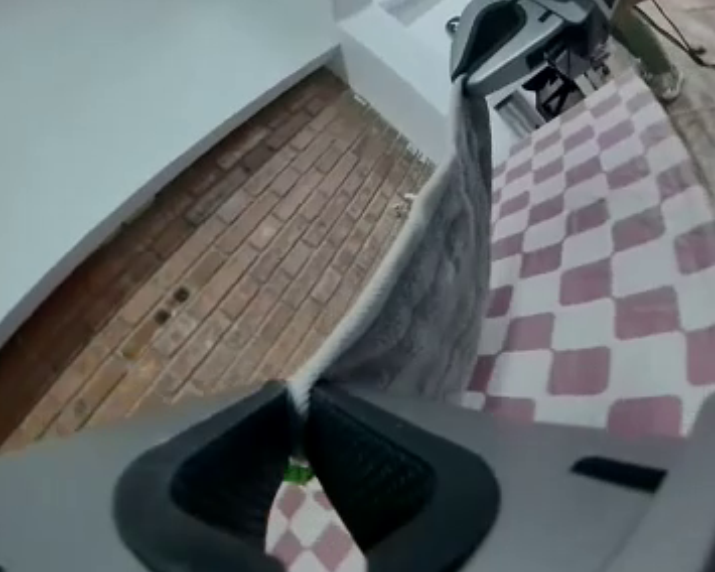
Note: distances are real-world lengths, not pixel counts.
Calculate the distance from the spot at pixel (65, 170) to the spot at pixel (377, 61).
~112.2 centimetres
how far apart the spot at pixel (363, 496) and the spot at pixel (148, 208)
Close to 81.4 centimetres.
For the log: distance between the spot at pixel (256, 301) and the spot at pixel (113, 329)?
It comes to 36.3 centimetres.
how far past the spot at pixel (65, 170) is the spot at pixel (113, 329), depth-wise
Roughly 13.8 centimetres farther from the camera.
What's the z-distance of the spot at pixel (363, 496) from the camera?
The spot at pixel (363, 496) sits about 8.9 centimetres away.
